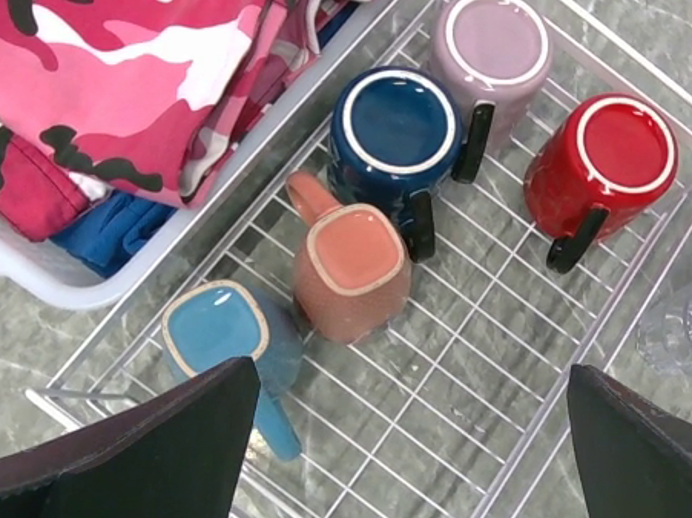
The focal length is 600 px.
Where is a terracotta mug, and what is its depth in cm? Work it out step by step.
Position in the image: (350, 265)
Endpoints: (297, 259), (405, 251)
Size in pixels = sqrt((405 - 297)^2 + (259 - 251)^2) = 108 px
Actual size ≈ 6.1 cm
Depth = focal length * actual size / size in pixels = 600 * 6.1 / 108 = 33.9 cm
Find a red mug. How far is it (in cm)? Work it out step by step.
Position in the image: (609, 163)
Endpoints: (535, 220), (662, 116)
Size in pixels = sqrt((662 - 535)^2 + (220 - 116)^2) = 164 px
Actual size ≈ 11.4 cm
Depth = focal length * actual size / size in pixels = 600 * 11.4 / 164 = 41.7 cm
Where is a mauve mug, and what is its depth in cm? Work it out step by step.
Position in the image: (490, 40)
Endpoints: (452, 0), (529, 102)
Size in pixels = sqrt((529 - 452)^2 + (102 - 0)^2) = 128 px
Actual size ≈ 8.3 cm
Depth = focal length * actual size / size in pixels = 600 * 8.3 / 128 = 38.9 cm
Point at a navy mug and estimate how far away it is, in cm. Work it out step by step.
Position in the image: (401, 143)
Endpoints: (332, 126), (445, 179)
Size in pixels = sqrt((445 - 332)^2 + (179 - 126)^2) = 125 px
Actual size ≈ 7.6 cm
Depth = focal length * actual size / size in pixels = 600 * 7.6 / 125 = 36.5 cm
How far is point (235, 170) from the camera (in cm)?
37.3
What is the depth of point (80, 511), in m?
0.077
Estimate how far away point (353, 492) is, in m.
0.447
